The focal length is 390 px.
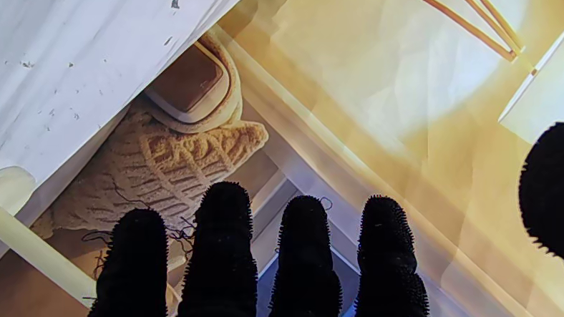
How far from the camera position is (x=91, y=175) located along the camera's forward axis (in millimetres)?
514

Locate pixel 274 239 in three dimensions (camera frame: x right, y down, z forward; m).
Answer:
(-0.010, 0.111, 0.531)

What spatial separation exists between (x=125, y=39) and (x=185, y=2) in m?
0.08

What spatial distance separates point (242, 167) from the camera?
542mm

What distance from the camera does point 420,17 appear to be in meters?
0.62

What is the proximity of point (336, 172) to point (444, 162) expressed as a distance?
0.568ft

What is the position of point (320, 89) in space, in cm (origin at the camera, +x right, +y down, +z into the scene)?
(5.7, -10.1, 57.8)

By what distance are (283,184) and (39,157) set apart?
0.29 meters

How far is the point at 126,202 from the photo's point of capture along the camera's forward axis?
51.3 centimetres

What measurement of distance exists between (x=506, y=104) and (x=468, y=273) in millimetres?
278

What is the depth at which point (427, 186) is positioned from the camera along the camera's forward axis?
57.9cm

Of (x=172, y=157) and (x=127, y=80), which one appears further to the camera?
(x=172, y=157)

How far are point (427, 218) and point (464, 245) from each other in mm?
71

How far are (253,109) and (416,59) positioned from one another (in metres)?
0.27

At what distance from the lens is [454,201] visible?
1.909ft

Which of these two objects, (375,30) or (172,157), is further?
(375,30)

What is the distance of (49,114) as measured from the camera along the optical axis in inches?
12.68

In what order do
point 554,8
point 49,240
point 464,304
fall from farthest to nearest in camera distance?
point 554,8
point 464,304
point 49,240

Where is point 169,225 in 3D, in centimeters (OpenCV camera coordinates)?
(-14.7, 8.9, 51.5)

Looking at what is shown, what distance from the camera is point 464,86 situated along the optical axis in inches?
24.32

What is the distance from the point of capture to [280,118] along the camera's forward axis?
55.8 cm

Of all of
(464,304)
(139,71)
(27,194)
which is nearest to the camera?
(27,194)

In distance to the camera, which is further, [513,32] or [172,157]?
[513,32]
